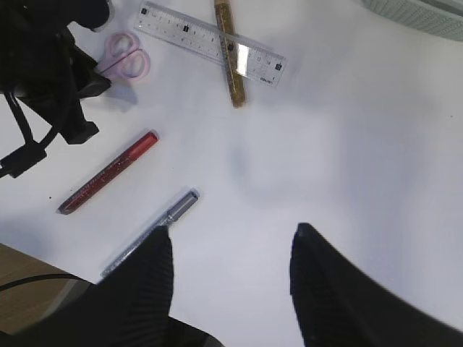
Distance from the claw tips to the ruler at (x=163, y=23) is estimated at 29.2 cm.
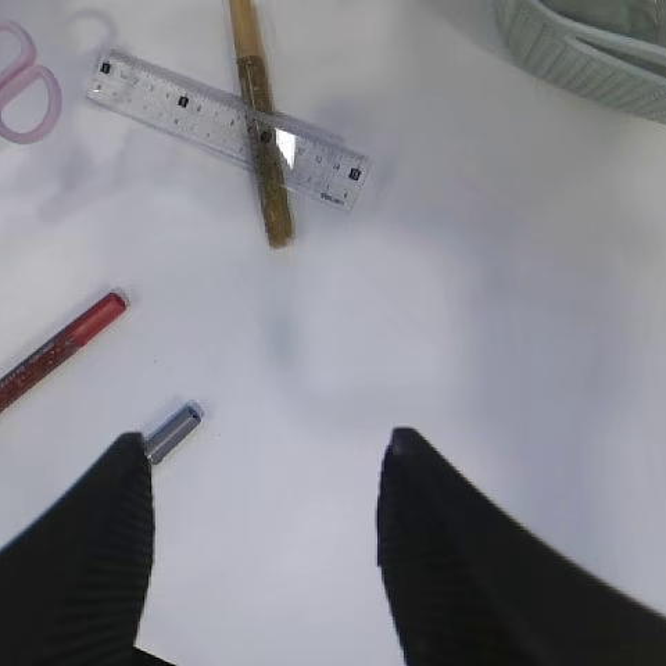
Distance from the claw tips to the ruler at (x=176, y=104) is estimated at 27.9 cm.
